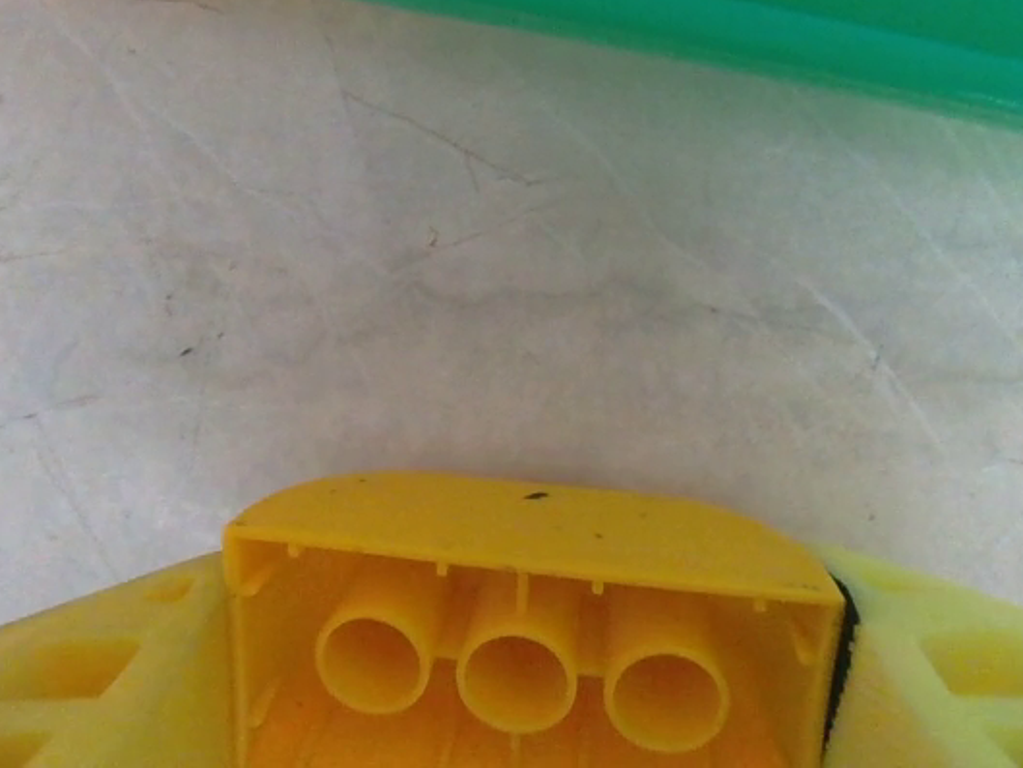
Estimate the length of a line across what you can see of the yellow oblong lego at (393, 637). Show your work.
Real size ≈ 1.2 cm
Endpoints: (324, 621), (435, 648)
Apparent size = √((435 − 324)² + (648 − 621)²) = 114 px
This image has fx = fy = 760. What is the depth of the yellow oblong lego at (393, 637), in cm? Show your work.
Depth = focal length × real size ÷ apparent size = 760 × 1.2 ÷ 114 = 8.0 cm
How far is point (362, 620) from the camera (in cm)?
8.7
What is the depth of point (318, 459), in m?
0.107
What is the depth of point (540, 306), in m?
0.099
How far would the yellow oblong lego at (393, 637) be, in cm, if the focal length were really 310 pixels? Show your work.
Depth = focal length × real size ÷ apparent size = 310 × 1.2 ÷ 114 = 3.3 cm
